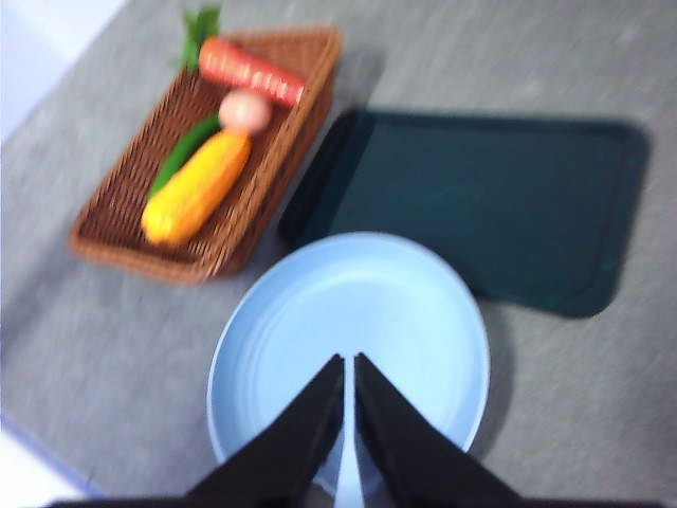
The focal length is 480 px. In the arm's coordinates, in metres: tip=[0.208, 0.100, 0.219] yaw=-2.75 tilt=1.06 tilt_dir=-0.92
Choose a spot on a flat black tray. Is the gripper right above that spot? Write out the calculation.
Flat black tray: at (497, 205)
Where the gripper would land: (488, 496)
Gap right in the image ~ 0.041 m
Gap up in the image ~ 0.192 m
Image right, in the arm's axes = (cos(yaw), sin(yaw)) = (cos(-2.75), sin(-2.75)) = (-0.924, -0.382)
Image up, in the arm's axes = (-sin(yaw), cos(yaw)) = (0.382, -0.924)
Move = gap right * image right + gap up * image up = 0.041 * (-0.924, -0.382) + 0.192 * (0.382, -0.924) = (0.035, -0.193) m
Target = tip + move = (0.208, 0.100) + (0.035, -0.193) = (0.243, -0.093) m
Length of the move = sqrt(0.035**2 + (-0.193)**2) = 0.196 m
Lined up (within 0.02 m)? 0.196 >= 0.02, so no
